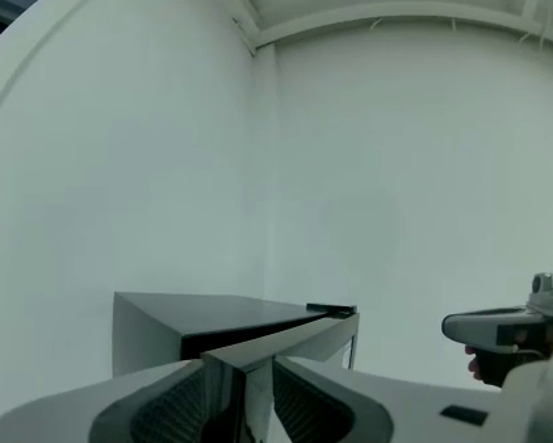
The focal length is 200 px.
Of pixel (x=306, y=408) and pixel (x=378, y=345), which lies nearer to the camera?
A: pixel (x=378, y=345)
B: pixel (x=306, y=408)
=> B
In this picture, how far from the camera is pixel (x=129, y=200)?
A: 7.6 in
B: 77.1 in
C: 16.4 in
D: 35.6 in
=> C
Camera-to-pixel (x=177, y=256) range?
A: 145.8 in
B: 76.9 in
C: 40.5 in
D: 21.4 in
=> D
Would you say pixel (x=361, y=203) or pixel (x=167, y=210) is farther from the camera?
A: pixel (x=167, y=210)
B: pixel (x=361, y=203)
=> B
